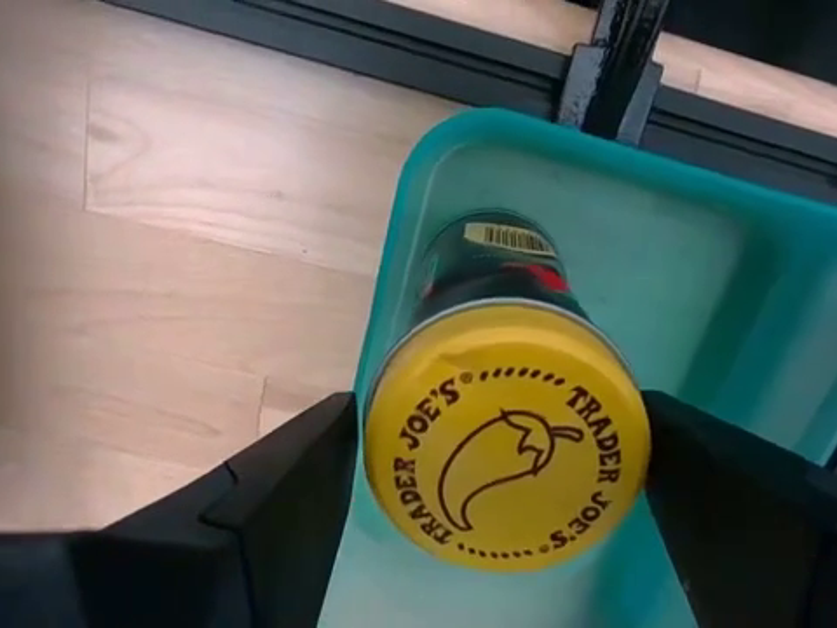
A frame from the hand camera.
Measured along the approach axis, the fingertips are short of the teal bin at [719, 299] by 9 centimeters.
